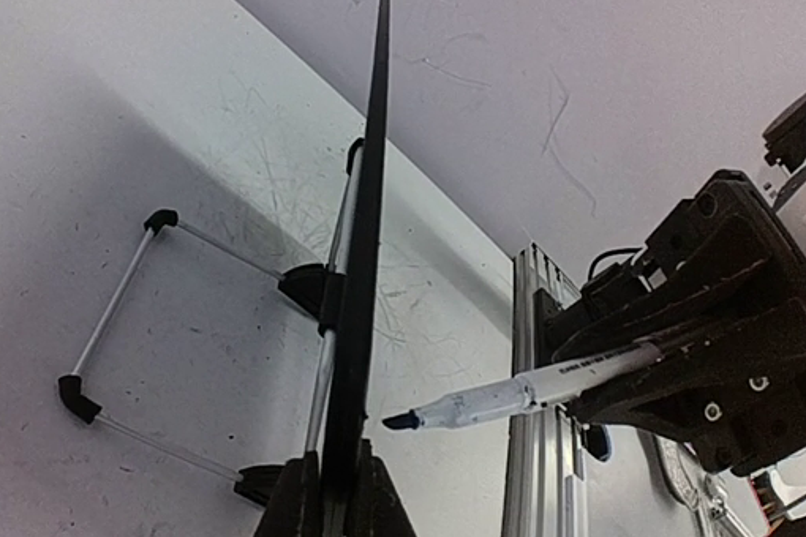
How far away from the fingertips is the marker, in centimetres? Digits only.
4.7
